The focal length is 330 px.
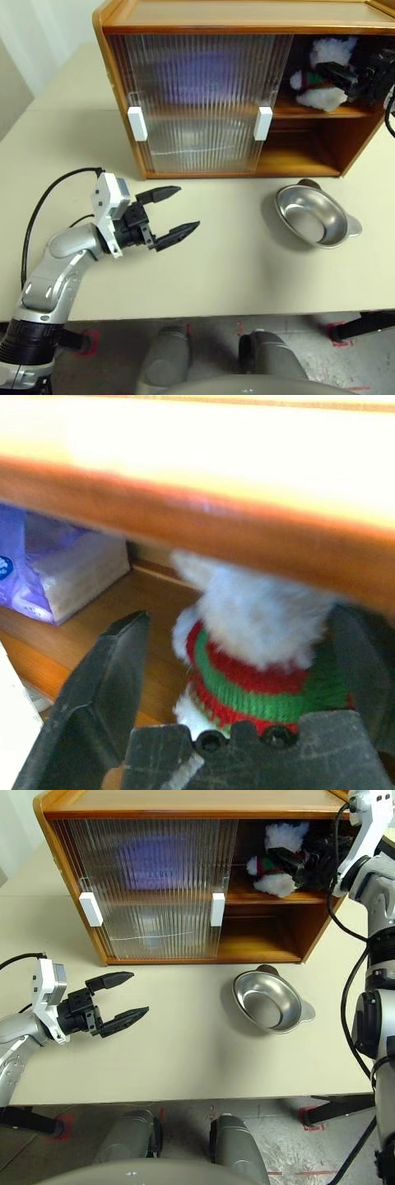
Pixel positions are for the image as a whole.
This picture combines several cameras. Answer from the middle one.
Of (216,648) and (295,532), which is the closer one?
(295,532)

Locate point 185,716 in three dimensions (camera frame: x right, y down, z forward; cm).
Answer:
(-0.5, 5.5, 14.3)

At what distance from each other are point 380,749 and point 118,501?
9.1cm

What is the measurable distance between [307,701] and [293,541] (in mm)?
73

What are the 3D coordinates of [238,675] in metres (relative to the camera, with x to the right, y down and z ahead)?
(0.016, 0.031, 0.123)

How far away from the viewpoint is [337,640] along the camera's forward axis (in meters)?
0.102

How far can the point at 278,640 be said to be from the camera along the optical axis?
110mm

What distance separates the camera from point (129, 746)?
6.2cm

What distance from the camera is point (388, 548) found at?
2.51 inches

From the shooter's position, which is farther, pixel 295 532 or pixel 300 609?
pixel 300 609

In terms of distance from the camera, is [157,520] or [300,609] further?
[300,609]

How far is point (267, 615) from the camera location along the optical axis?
0.349 ft

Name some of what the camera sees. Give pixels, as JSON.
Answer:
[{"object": "lilac-purple crinkly box", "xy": [36, 560]}]

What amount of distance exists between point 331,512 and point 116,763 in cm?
7.8

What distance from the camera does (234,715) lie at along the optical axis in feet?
0.405

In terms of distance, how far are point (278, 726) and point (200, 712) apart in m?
0.075

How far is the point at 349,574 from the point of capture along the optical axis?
70mm

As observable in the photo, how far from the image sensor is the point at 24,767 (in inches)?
2.38
